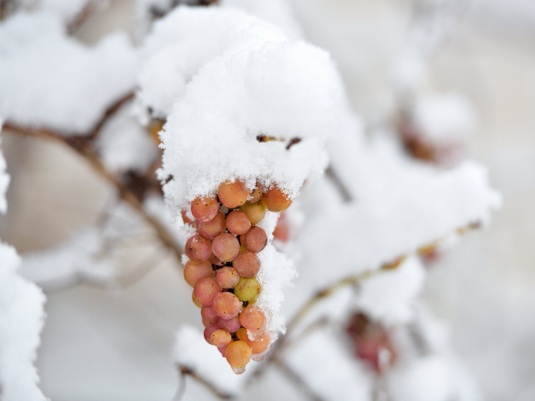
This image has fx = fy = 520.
Q: how wide the pink grape located at <238, 355> is in cm?
A: Best guess: 1.1 centimetres.
Q: Give the depth of the grape cluster located at <230, 268> relative to the camera. Use cm.
A: The grape cluster located at <230, 268> sits about 24.0 centimetres away.
Q: Tell me how far into the scene the pink grape located at <238, 355> sits, measured from the camera. Use cm.
A: 23.7 centimetres from the camera.
